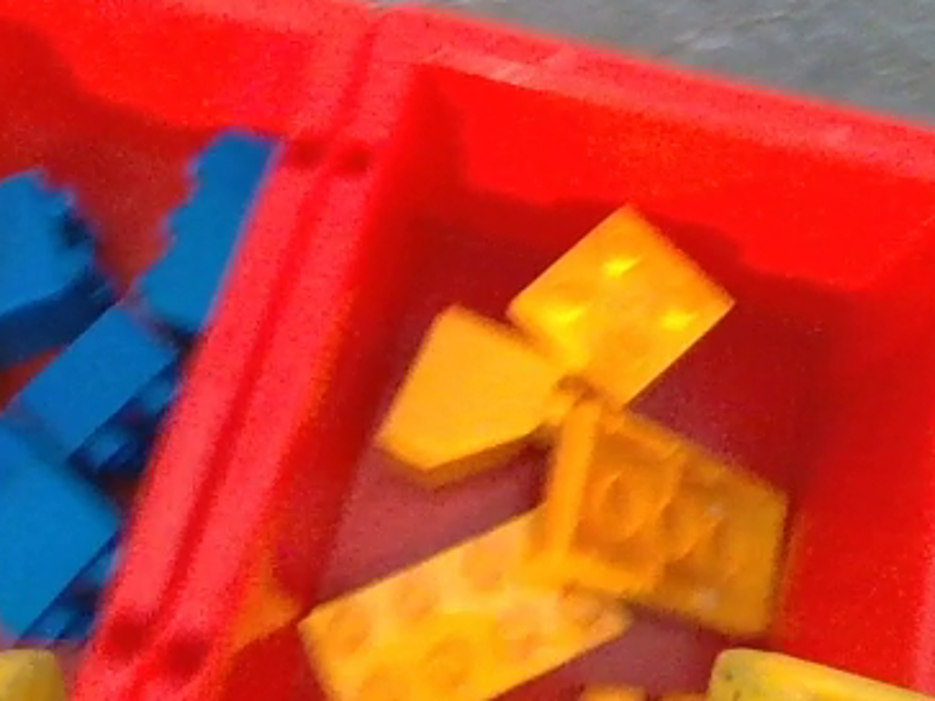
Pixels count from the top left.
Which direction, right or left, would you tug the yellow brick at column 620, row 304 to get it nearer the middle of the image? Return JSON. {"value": "left"}
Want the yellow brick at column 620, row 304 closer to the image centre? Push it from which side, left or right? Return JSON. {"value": "right"}
